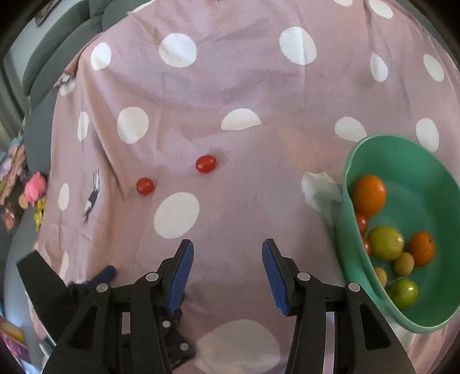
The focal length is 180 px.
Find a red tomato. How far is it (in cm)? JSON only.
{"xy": [205, 164], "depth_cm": 24.8}
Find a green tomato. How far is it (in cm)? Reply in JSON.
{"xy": [377, 236], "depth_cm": 12.4}
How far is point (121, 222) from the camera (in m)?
0.237
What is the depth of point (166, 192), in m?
0.255
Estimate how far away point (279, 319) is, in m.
0.118
